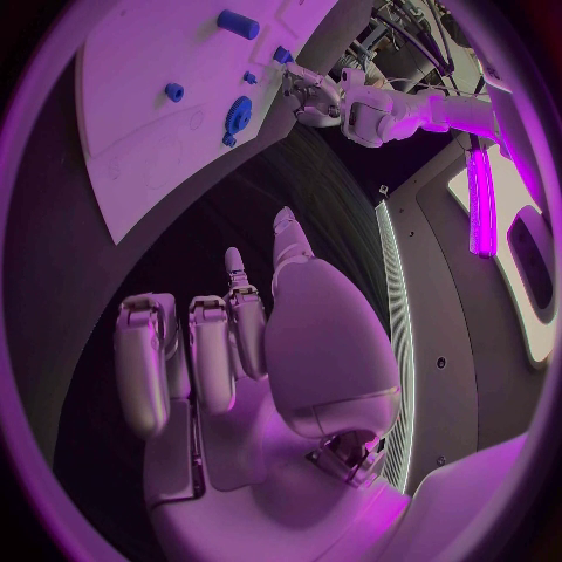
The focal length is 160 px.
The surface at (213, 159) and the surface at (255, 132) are 170 millimetres apart.
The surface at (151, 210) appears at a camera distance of 187 millimetres.
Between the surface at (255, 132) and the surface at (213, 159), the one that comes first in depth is the surface at (213, 159).
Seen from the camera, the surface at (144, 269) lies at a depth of 234 millimetres.
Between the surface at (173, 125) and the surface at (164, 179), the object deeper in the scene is the surface at (164, 179).
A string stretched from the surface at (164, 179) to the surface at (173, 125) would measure 70 millimetres.
